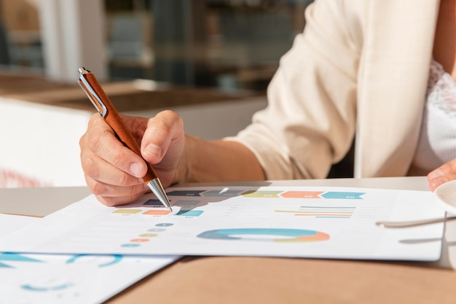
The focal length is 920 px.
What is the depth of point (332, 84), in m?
0.959
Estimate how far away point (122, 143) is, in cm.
71.2
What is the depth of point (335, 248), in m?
0.560
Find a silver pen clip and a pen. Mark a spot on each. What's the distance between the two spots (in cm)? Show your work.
Silver pen clip: at (91, 92), depth ≈ 72.0 cm
Pen: at (119, 128), depth ≈ 71.4 cm
Difference across the image ≈ 3.6 cm
Depth difference = 72.0 - 71.4 = 0.6 cm
Distance = sqrt(difference across the image^2 + depth difference^2) = sqrt(3.6^2 + 0.6^2) = 3.6 cm
